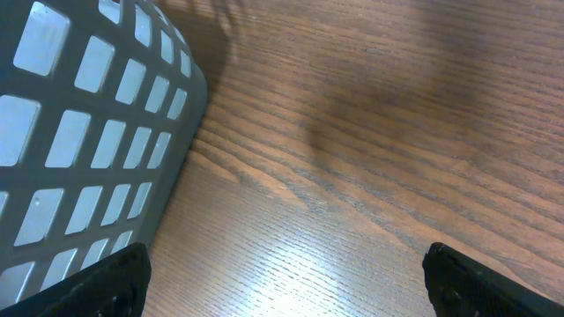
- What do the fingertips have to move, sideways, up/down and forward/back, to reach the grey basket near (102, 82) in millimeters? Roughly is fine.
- left: 76 millimetres / up: 48 millimetres / forward: 52 millimetres
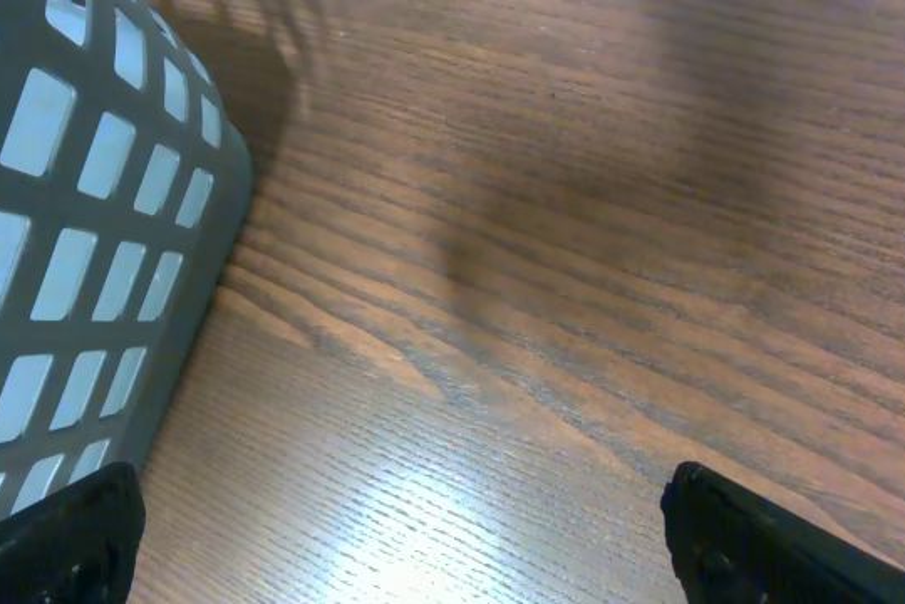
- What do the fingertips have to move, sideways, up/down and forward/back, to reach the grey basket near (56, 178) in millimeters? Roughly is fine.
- left: 78 millimetres / up: 43 millimetres / forward: 53 millimetres
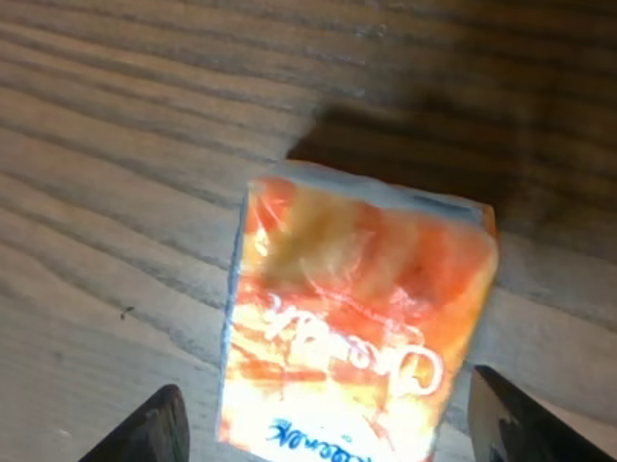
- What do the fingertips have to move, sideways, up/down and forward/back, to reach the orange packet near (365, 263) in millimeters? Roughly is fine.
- right: 11 millimetres / up: 26 millimetres / forward: 15 millimetres
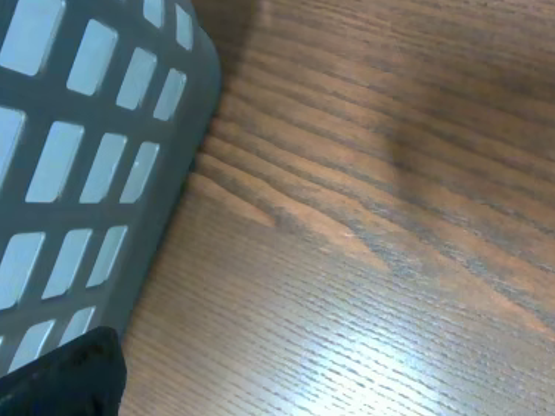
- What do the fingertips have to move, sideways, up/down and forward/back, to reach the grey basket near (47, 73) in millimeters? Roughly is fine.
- left: 77 millimetres / up: 44 millimetres / forward: 53 millimetres
